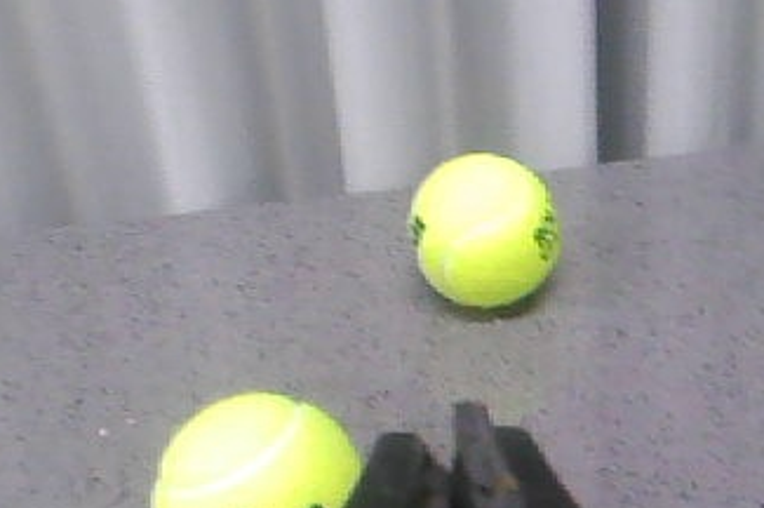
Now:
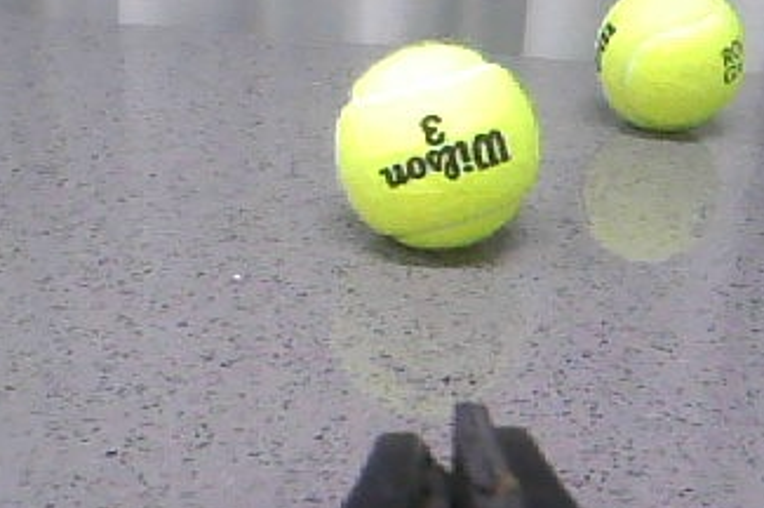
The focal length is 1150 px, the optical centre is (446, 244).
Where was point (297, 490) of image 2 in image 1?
out of view
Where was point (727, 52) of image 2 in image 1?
[539, 233]
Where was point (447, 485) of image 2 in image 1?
on the gripper
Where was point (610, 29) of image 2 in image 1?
[419, 223]
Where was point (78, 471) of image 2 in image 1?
out of view
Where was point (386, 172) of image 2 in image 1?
out of view
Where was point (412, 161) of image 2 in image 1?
out of view
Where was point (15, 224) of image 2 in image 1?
out of view
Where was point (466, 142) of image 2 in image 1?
out of view
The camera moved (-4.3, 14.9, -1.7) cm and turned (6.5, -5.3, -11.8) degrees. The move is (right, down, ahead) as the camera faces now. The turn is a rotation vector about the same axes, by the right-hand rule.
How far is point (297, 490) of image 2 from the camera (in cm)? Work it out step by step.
Match in image 1: out of view, so can't triangulate
Depth by eye ≈ 26.4 cm
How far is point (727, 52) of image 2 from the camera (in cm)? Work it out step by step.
Match in image 1: (539, 233)
Lens distortion: small
With the camera's turn undone = (539, 233) rotated by (-6.5, 5.3, 11.8) degrees = (634, 394)
Shift in y = 394 - 52 = 342 px
Pixels from centre = 394 - 244 = 150 px
Depth = (focal length * move down - pixels from centre * move ahead) / shift = (1150 * 14.9 - 150 * (-1.7)) / 342 = (17135 - (-255)) / 342 = 17390 / 342 = 50.8 cm
